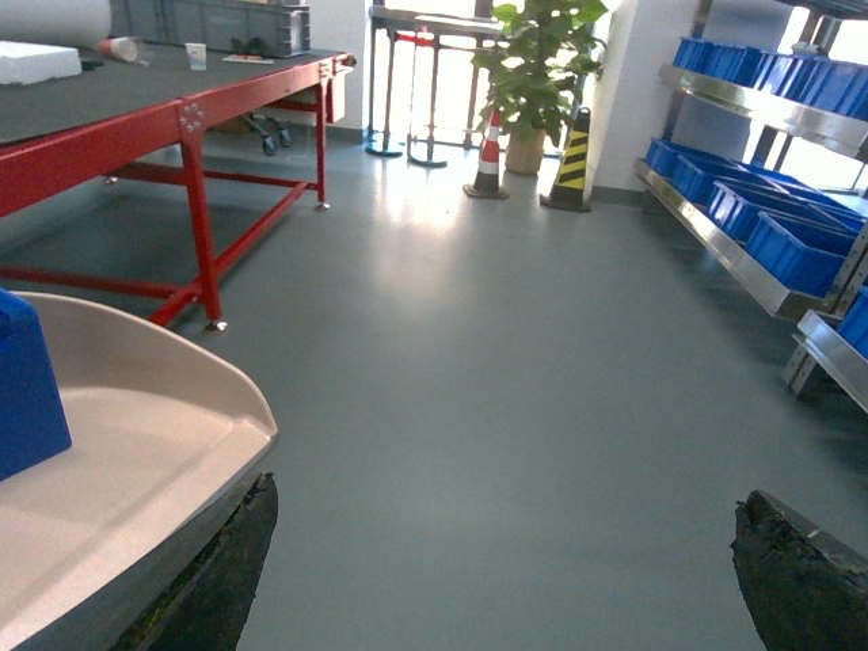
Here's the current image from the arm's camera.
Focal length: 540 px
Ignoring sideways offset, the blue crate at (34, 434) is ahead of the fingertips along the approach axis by 0.115 m.
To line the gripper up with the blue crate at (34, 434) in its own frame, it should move 0.203 m left and 0.095 m down.
